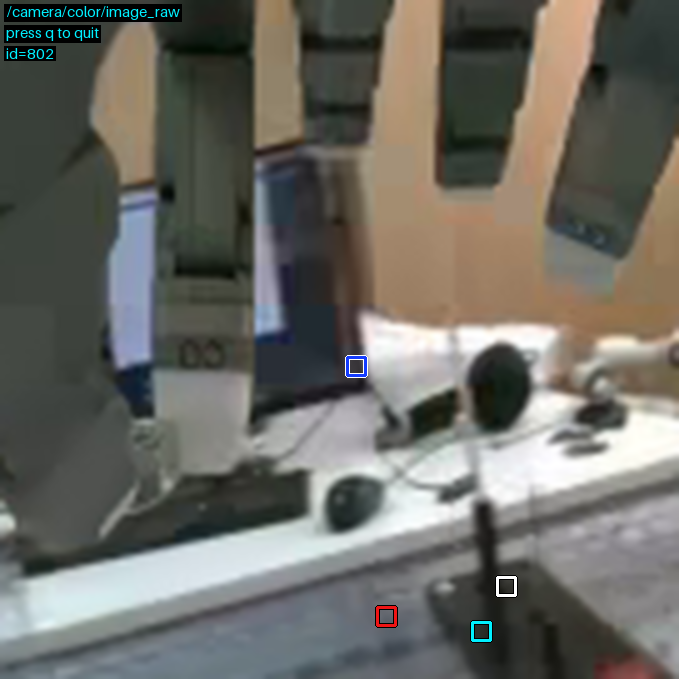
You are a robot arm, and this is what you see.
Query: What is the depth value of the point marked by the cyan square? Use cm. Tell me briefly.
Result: 35.4cm, roughly.
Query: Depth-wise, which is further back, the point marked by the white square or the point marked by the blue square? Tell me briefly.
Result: The point marked by the blue square.
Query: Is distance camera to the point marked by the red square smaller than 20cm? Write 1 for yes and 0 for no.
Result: 0
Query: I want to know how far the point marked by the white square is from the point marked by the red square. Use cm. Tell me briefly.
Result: Roughly 7.1cm in a straight line.
